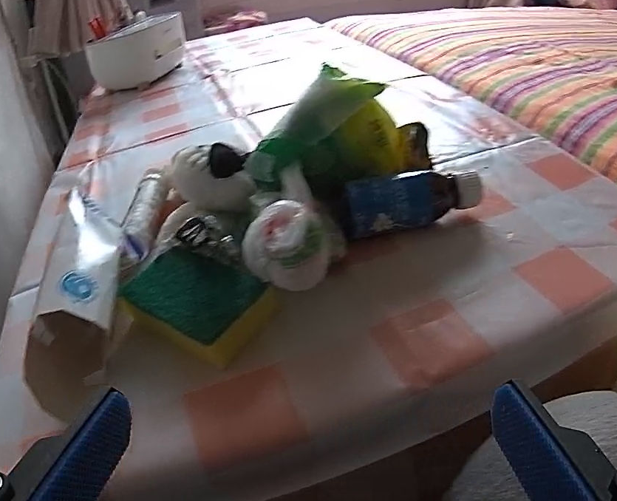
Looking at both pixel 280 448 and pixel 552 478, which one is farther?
pixel 280 448

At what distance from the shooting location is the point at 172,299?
26.5 cm

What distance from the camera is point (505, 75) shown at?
0.633 metres

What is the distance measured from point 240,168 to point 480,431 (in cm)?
23.4

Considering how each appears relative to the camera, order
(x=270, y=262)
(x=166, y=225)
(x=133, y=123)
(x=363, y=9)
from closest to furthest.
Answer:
(x=270, y=262) → (x=166, y=225) → (x=133, y=123) → (x=363, y=9)

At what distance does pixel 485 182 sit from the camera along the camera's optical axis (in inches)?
14.93

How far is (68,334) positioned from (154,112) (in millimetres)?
515

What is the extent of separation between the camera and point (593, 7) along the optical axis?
1.757 meters

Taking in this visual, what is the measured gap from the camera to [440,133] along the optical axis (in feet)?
1.537

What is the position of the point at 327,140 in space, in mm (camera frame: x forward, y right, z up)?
(303, 13, 75)

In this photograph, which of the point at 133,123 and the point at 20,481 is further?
the point at 133,123

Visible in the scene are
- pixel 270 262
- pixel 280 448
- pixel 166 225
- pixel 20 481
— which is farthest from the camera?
pixel 166 225

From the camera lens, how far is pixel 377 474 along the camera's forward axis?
0.236 metres

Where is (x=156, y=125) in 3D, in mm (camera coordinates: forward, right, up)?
(599, -215, 176)

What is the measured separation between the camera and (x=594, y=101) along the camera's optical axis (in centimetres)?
52.2

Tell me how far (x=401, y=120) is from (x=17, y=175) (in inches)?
29.67

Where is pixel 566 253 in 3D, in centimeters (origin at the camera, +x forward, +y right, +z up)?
(29.2, 18.7, -0.2)

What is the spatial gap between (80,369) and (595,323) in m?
0.318

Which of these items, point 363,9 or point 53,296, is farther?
point 363,9

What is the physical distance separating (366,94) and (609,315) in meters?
0.221

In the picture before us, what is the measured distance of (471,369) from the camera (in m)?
0.233

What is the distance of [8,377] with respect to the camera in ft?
0.850

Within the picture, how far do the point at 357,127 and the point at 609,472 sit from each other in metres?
0.275
